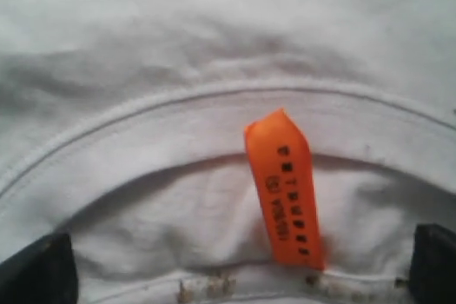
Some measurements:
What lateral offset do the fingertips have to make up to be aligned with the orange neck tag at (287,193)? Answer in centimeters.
1.0 cm to the right.
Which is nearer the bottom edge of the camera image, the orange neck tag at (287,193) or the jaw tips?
The jaw tips.
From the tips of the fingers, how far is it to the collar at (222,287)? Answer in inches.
0.5 in.
